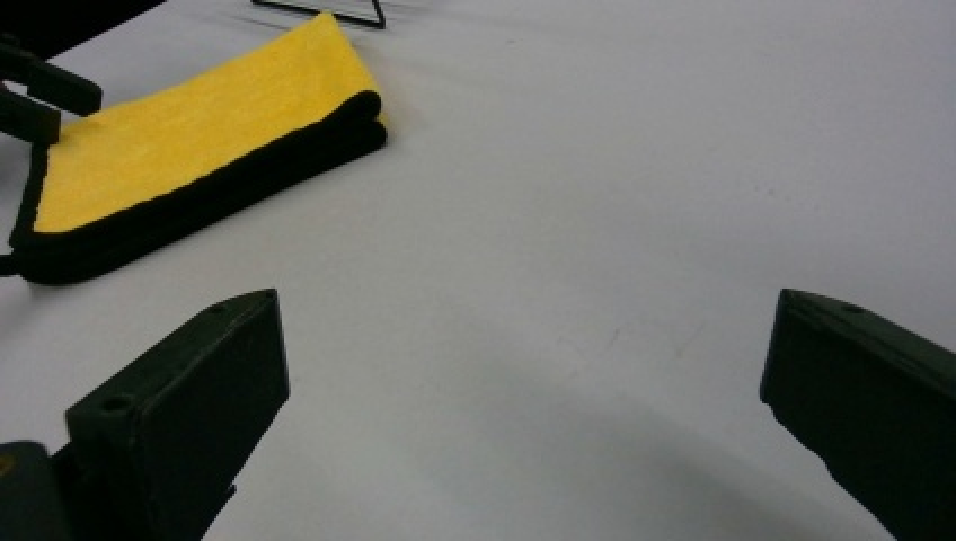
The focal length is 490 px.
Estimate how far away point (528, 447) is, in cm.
13.6
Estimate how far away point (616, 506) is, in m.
0.121
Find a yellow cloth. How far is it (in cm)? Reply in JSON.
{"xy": [131, 152], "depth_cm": 28.1}
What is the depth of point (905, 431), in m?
0.064
